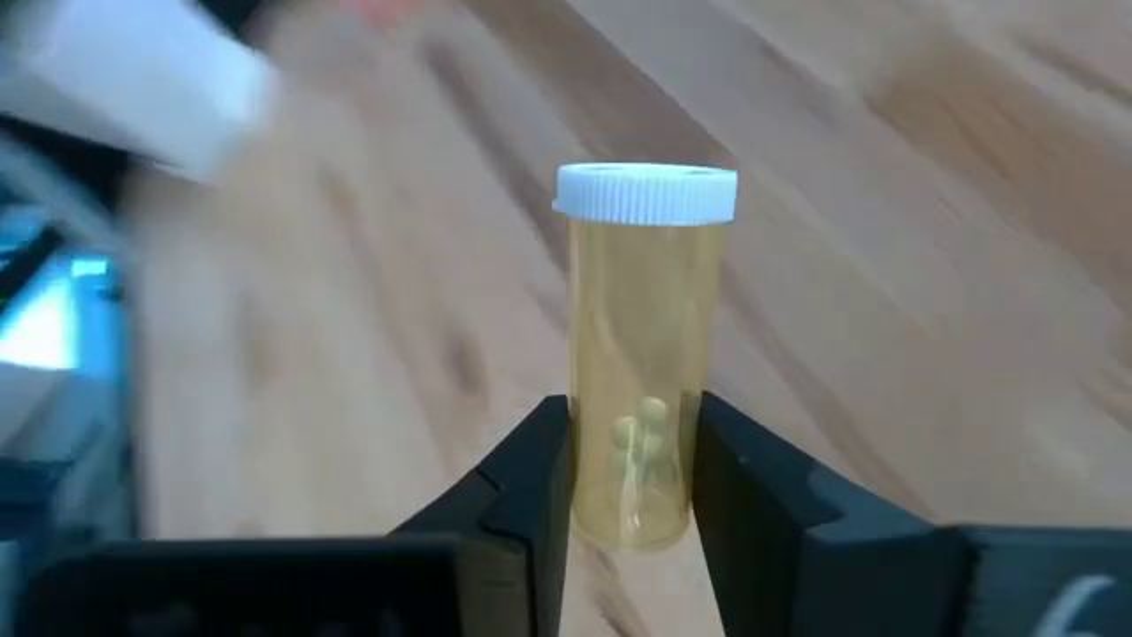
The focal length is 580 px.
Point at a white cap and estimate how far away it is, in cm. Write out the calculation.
Pixel: (611, 193)
Edges: (558, 189), (735, 199)
Size in pixels = sqrt((735 - 558)^2 + (199 - 189)^2) = 177 px
True size: about 2.6 cm
Depth = focal length * true size / size in pixels = 580 * 2.6 / 177 = 8.5 cm
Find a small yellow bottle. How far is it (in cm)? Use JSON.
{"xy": [650, 211], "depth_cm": 7.8}
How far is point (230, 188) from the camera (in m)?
0.44
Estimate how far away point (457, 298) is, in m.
0.29
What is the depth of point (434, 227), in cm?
31.0
